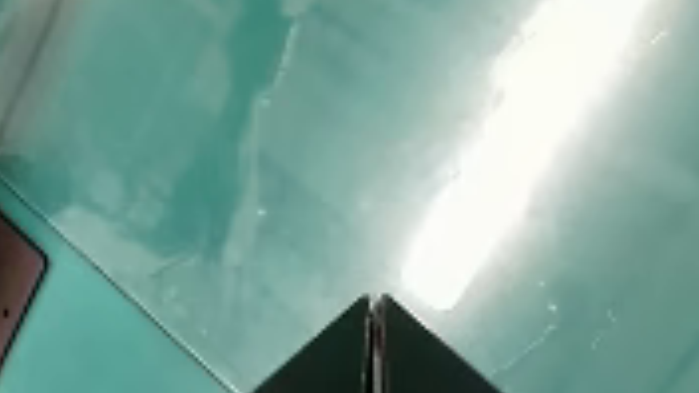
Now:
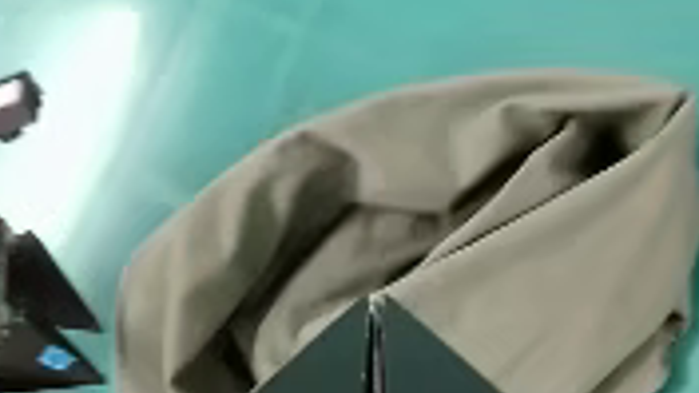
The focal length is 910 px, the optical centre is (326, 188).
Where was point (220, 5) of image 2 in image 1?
out of view
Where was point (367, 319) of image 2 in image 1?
on the gripper
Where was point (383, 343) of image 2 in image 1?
on the gripper
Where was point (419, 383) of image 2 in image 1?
on the gripper
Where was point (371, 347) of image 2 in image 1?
on the gripper
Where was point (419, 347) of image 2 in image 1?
on the gripper
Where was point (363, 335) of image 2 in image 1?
on the gripper
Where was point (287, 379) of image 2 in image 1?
on the gripper
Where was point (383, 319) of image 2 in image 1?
on the gripper
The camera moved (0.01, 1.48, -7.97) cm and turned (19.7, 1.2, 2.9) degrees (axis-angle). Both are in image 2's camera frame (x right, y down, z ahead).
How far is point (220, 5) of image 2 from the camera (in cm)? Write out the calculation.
Same point in image 1: out of view, so can't triangulate
Depth ~ 69.7 cm
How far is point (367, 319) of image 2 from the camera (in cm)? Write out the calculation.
Same point in image 1: it moves with the camera, so can't triangulate
Depth ~ 15.7 cm
